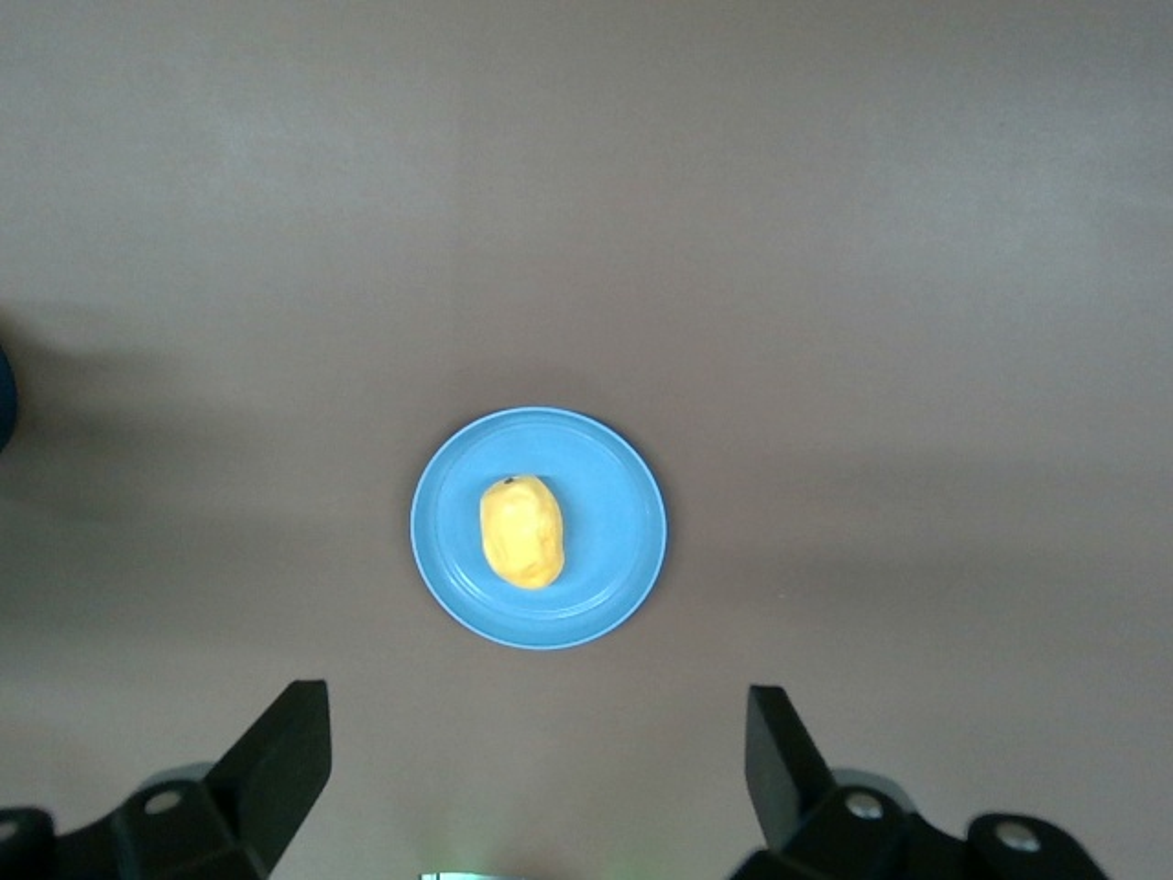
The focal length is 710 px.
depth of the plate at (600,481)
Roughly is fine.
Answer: 558 millimetres
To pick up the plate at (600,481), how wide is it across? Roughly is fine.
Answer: 200 millimetres
